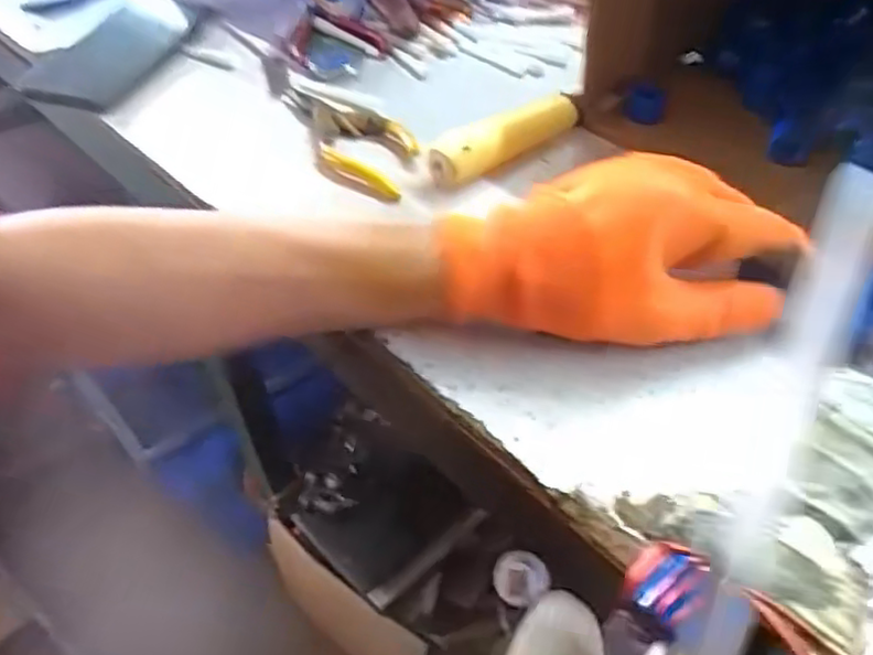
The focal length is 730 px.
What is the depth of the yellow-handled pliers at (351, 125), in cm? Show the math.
Opposite edges: (284, 93), (413, 160)
Real size parallel to the image plane ≈ 10.0 cm
Size in the image = √((413 - 284)² + (160 - 93)²) = 145 px
Distance = focal length × real size / size in the image = 730 × 10.0 / 145 = 50.3 cm
